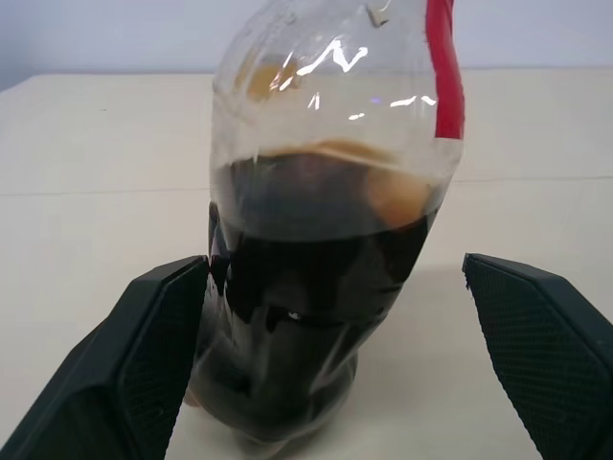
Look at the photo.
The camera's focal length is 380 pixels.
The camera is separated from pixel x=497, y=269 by eighty-seven millimetres.
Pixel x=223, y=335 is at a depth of ninety-five millimetres.
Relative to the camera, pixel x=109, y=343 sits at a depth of sixty-two millimetres.
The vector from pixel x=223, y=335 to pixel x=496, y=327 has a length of sixty-six millimetres.
